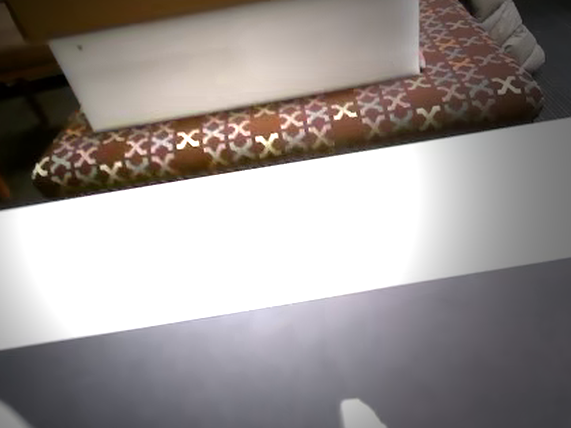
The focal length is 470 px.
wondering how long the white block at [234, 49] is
0.396 metres.
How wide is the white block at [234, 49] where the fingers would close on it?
0.108 metres.
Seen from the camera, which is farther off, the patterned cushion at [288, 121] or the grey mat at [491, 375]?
The patterned cushion.
